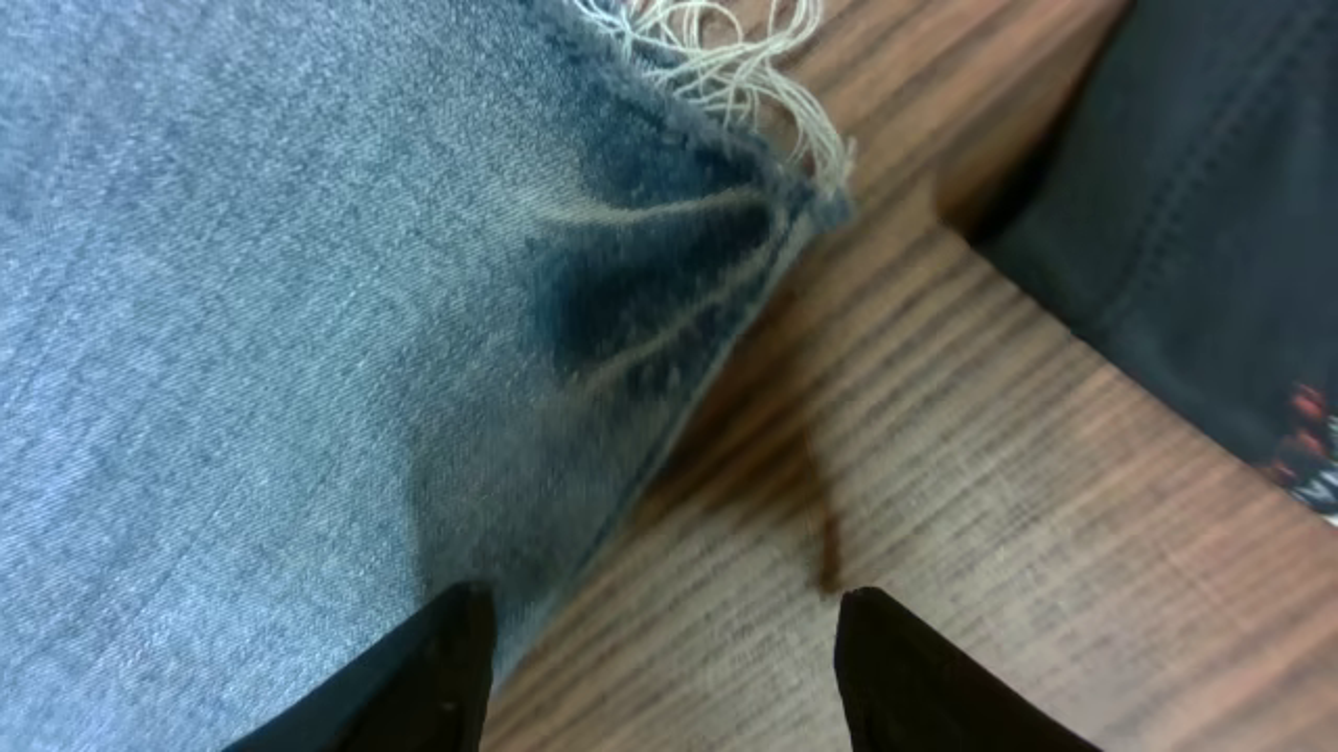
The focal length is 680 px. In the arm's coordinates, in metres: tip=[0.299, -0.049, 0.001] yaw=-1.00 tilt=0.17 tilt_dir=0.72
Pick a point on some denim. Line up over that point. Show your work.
Denim: at (398, 253)
Spot straight below the gripper: (663, 581)
Offset right in the image ≈ -0.037 m
Offset up in the image ≈ 0.050 m
Image right, in the arm's axes = (cos(yaw), sin(yaw)) = (cos(-1.00), sin(-1.00)) = (0.540, -0.841)
Image up, in the arm's axes = (-sin(yaw), cos(yaw)) = (0.841, 0.540)
Move = offset right × image right + offset up × image up = -0.037 × (0.540, -0.841) + 0.050 × (0.841, 0.540) = (0.022, 0.058) m
Goal = tip + move = (0.299, -0.049) + (0.022, 0.058) = (0.321, 0.009) m
Length of the move = √(0.022² + 0.058²) = 0.062 m
Lined up already (within 0.02 m)? 0.062 ≥ 0.02, so no
